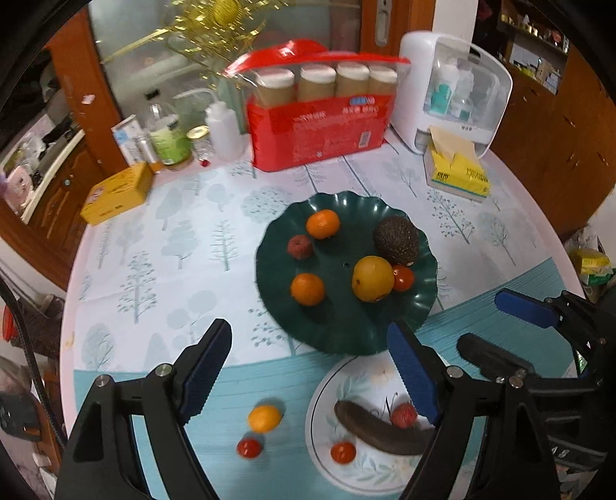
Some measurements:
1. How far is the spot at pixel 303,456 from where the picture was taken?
Close to 0.199m.
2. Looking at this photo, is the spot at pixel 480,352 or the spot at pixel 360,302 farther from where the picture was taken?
I'd go with the spot at pixel 360,302.
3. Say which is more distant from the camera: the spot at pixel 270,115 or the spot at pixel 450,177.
The spot at pixel 450,177 sits farther back.
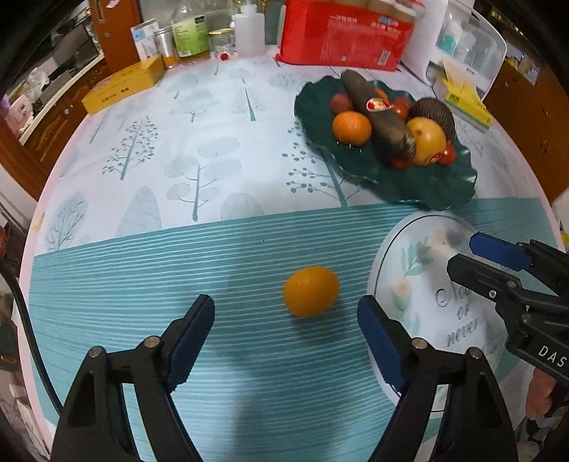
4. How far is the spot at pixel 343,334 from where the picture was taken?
Close to 0.140m.
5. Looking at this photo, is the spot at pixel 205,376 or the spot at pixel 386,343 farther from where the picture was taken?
I'd go with the spot at pixel 205,376.
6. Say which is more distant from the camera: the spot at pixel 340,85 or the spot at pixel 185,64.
The spot at pixel 185,64 sits farther back.
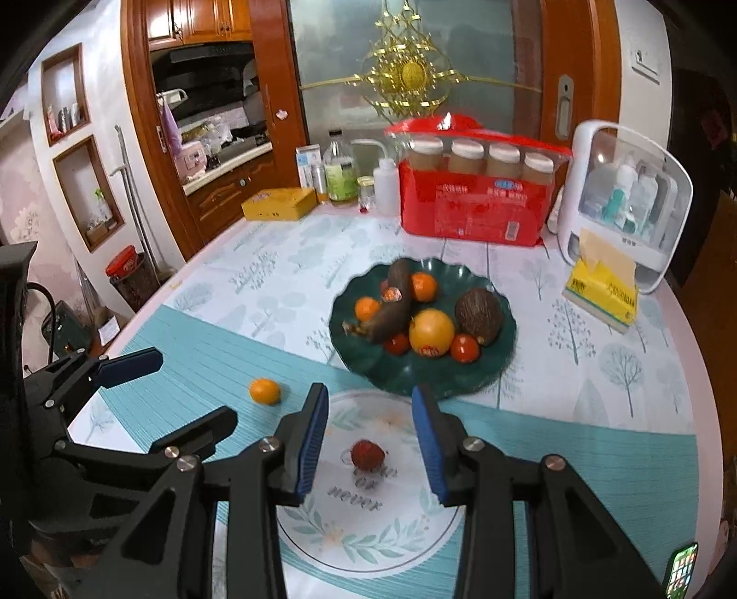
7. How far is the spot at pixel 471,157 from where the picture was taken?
Close to 0.384m.
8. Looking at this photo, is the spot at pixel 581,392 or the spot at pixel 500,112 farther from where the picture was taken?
I'd go with the spot at pixel 500,112.
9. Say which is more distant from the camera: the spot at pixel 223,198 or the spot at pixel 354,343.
The spot at pixel 223,198 sits farther back.
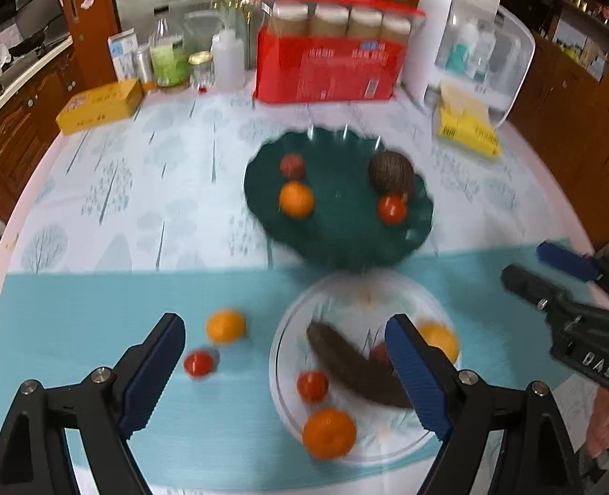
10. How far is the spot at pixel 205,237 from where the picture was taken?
Close to 0.313m.
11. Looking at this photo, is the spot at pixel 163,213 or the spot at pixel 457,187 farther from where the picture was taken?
I'd go with the spot at pixel 457,187.
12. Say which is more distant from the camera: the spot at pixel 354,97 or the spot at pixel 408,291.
The spot at pixel 354,97 sits farther back.
